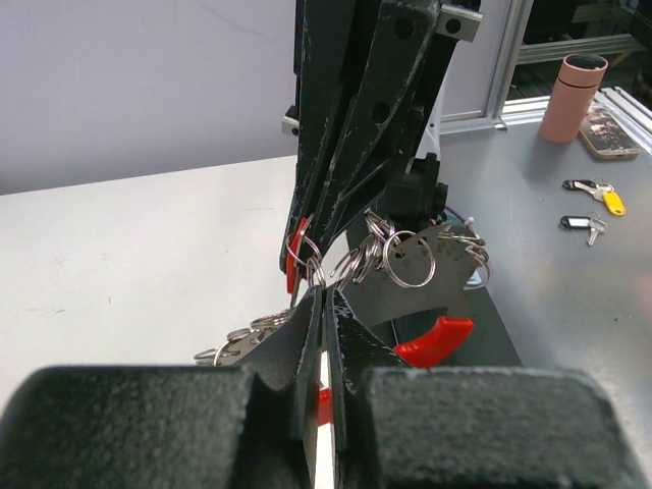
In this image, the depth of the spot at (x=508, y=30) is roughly 65.8 cm.
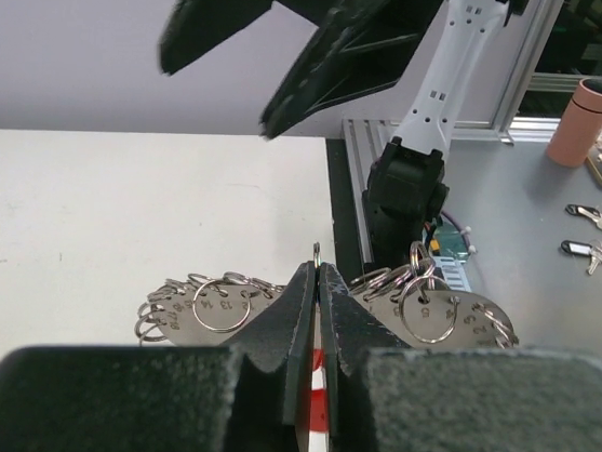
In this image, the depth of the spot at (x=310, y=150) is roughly 71.1 cm.
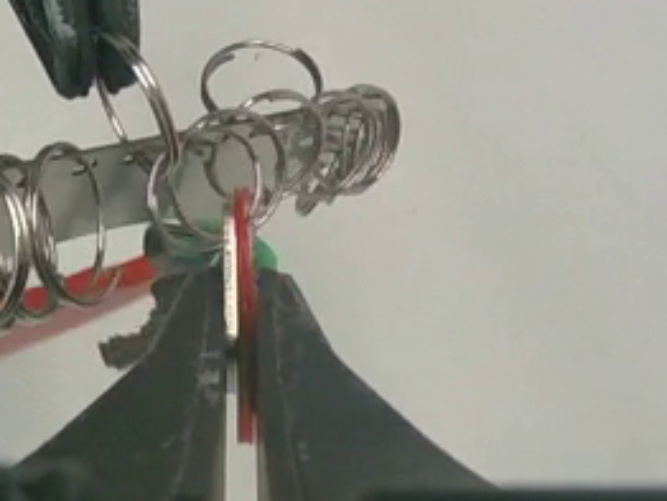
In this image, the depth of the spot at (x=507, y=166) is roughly 59.5 cm.
